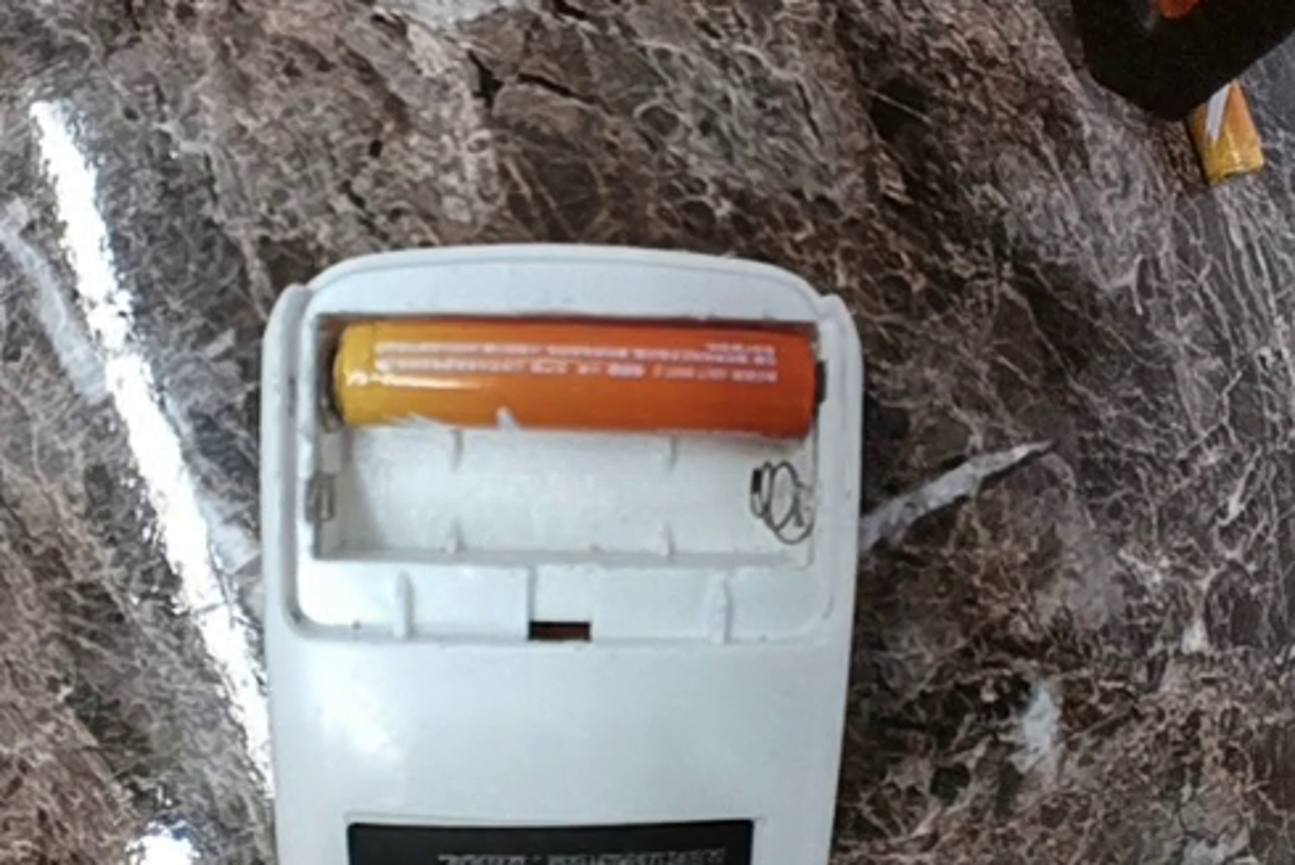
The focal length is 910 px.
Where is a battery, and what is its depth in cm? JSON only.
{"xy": [535, 374], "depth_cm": 7.7}
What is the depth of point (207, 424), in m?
0.10
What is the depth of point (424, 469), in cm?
8.0
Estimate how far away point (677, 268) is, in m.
0.08
